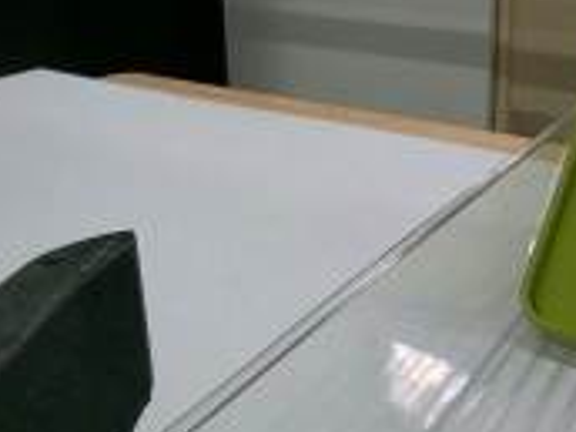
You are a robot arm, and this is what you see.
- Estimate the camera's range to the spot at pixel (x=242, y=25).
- 192 cm.
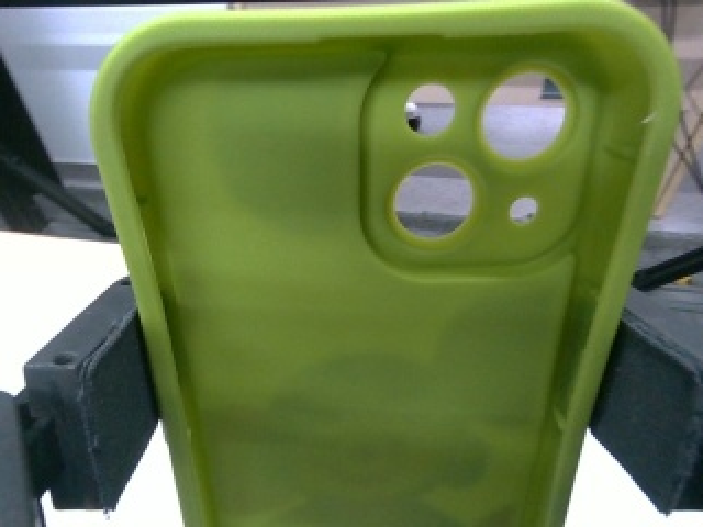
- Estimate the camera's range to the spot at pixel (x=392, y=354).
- 8 cm.
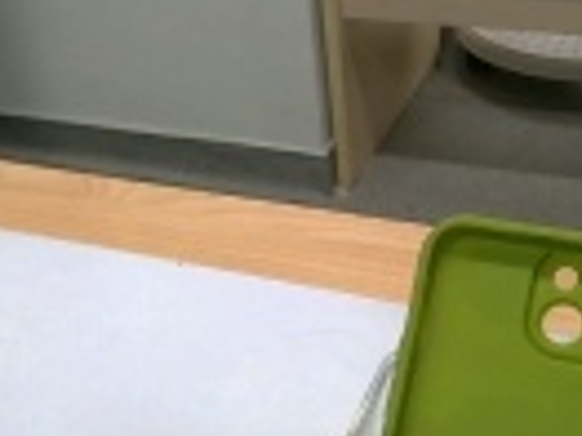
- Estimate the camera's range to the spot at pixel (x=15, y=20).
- 184 cm.
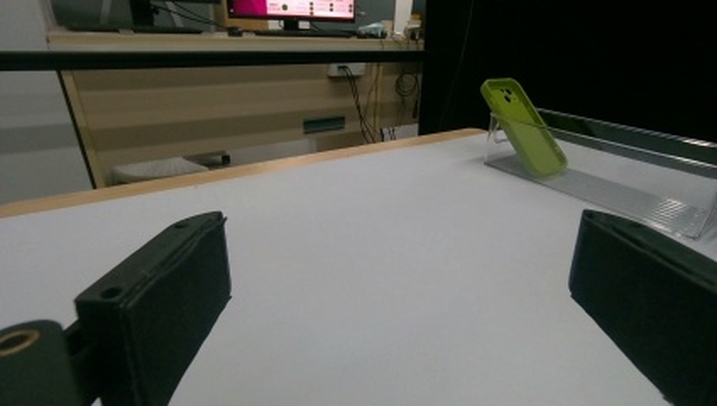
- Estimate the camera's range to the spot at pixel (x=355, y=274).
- 28 cm.
